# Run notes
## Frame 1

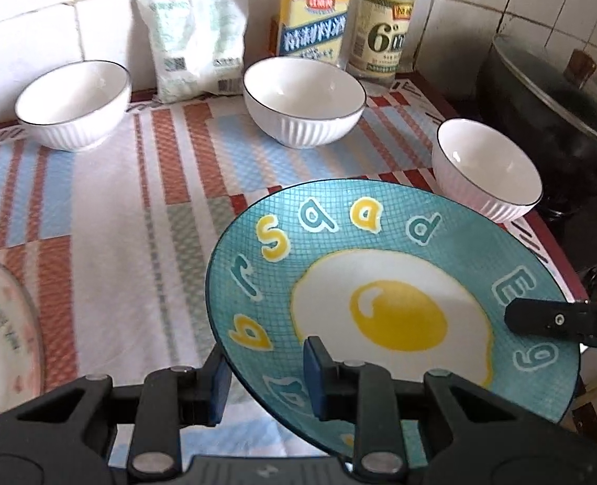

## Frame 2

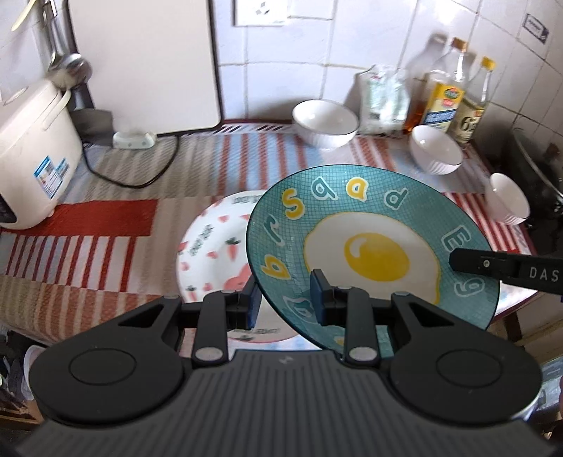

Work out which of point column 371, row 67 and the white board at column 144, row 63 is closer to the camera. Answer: the white board at column 144, row 63
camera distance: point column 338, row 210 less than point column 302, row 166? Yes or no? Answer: yes
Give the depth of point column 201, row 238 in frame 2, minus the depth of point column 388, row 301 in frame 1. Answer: 0.118 m
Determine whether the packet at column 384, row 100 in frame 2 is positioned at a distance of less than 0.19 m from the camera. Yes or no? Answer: no
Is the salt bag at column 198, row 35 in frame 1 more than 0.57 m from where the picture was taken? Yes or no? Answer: no
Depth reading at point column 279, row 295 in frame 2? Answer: approximately 0.147 m
